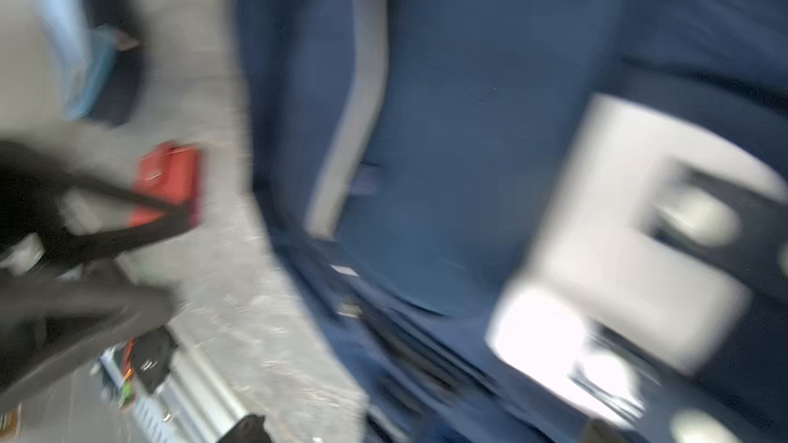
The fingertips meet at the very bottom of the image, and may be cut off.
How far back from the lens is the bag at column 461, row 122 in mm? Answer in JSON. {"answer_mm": 158}
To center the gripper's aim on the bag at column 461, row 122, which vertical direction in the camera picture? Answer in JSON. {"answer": "up"}
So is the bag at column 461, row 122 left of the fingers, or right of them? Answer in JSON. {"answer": "right"}
